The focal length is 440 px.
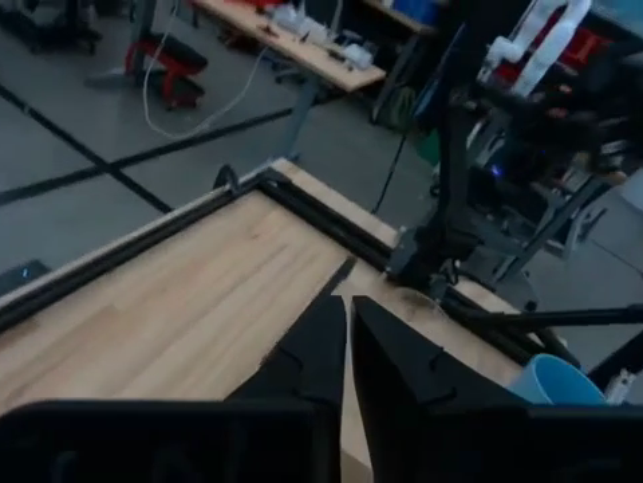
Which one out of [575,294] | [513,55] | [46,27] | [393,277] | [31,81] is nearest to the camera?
[393,277]

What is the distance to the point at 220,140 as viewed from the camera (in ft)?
9.436

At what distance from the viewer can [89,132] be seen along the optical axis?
2.297m

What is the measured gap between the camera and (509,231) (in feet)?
8.260

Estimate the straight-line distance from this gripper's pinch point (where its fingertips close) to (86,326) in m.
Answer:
0.469

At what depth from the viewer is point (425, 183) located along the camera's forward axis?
12.591 feet

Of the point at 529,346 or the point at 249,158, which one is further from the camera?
the point at 249,158

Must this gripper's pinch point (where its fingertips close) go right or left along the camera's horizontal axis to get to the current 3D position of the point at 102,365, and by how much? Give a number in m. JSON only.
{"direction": "left", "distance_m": 0.243}

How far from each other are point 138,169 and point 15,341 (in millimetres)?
1978

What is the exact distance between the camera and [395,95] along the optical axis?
4.481 meters

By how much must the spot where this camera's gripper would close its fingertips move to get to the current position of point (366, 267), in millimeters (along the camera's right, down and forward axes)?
(76, 29, 713)

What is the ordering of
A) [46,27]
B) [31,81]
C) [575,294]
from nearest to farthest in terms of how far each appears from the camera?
[31,81] < [46,27] < [575,294]

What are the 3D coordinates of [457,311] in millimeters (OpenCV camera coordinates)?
(254, 132, 816)

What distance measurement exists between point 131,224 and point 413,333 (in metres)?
1.997

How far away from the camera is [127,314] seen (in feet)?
1.701

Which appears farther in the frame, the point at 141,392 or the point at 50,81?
the point at 50,81

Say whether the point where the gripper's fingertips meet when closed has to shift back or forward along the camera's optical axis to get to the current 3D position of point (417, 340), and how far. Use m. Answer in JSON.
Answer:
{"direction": "back", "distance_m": 0.030}

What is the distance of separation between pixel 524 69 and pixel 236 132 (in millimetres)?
1846

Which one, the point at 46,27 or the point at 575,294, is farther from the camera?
the point at 575,294

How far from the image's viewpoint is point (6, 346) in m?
0.425

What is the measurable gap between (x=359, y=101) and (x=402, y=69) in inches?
25.93

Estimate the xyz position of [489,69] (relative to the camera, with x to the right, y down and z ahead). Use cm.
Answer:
(87.3, -89.5, 227.2)

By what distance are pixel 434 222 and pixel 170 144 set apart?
216.5 centimetres

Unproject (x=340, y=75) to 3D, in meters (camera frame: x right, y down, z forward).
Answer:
(0.099, -0.850, 2.238)

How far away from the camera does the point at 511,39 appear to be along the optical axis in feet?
7.280

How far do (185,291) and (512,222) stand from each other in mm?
2329

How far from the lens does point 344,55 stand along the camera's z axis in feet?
8.326
